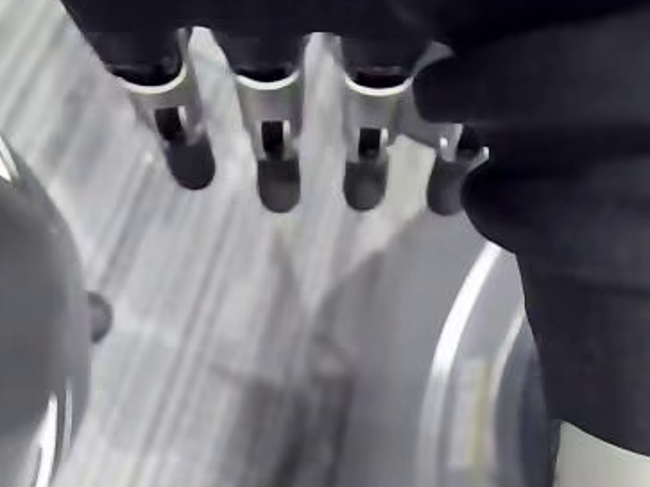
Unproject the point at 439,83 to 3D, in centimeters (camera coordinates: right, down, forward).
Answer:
(1.4, -1.9, 7.1)

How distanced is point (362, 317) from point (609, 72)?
25.68 inches

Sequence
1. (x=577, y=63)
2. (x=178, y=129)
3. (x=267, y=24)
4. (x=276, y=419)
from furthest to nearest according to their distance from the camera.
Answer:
(x=276, y=419)
(x=178, y=129)
(x=267, y=24)
(x=577, y=63)

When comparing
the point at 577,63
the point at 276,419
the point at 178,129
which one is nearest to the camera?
the point at 577,63

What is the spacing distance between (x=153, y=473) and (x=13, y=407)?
38.1 centimetres

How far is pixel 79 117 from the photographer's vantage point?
2.136 feet

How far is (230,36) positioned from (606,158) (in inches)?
3.06

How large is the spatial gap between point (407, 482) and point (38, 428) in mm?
343

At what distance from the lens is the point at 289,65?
0.129 m

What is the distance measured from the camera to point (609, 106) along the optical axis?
52 millimetres

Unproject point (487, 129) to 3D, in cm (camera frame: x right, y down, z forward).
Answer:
(1.8, -1.3, 6.5)

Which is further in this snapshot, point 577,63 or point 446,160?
point 446,160

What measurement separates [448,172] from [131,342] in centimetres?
49.2

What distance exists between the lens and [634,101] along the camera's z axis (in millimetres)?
51

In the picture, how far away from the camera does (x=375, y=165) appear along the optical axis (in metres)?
0.166

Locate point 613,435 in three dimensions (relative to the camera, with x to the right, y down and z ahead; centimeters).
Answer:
(3.5, 2.3, 6.3)

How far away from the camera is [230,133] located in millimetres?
727

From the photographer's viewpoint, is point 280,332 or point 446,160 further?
point 280,332

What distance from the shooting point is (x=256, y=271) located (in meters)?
0.662

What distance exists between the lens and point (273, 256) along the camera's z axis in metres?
0.680

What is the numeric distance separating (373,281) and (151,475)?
367mm

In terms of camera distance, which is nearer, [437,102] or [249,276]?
[437,102]

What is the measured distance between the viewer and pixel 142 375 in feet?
1.817
